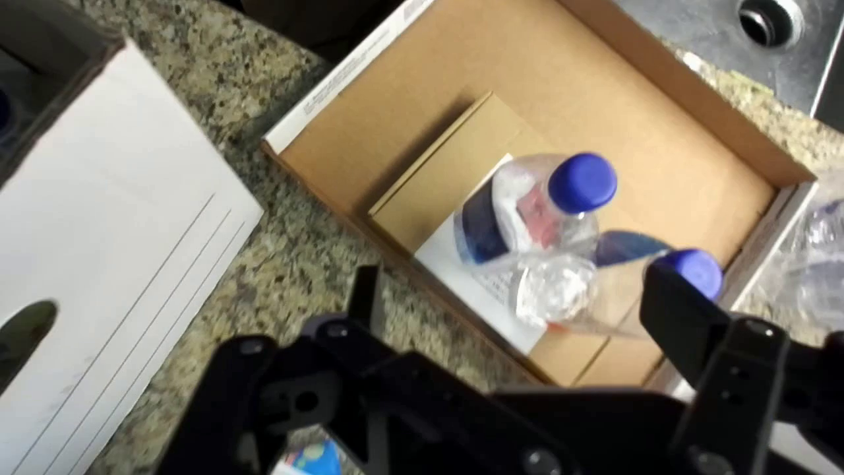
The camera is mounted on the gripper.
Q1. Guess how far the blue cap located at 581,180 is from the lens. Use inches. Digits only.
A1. 9.5

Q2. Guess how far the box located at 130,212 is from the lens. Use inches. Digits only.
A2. 9.1

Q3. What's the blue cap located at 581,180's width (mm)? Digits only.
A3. 33

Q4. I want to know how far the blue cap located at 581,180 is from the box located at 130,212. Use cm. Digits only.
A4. 21.9

